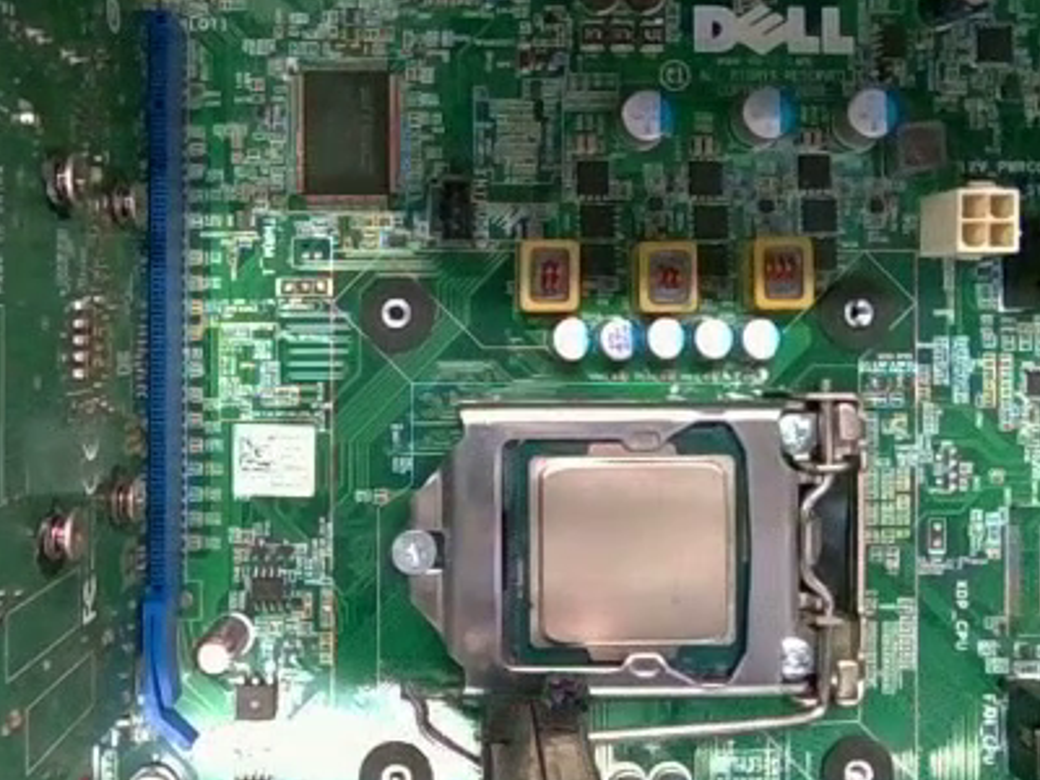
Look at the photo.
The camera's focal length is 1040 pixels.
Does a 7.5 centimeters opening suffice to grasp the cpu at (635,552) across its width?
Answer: Yes.
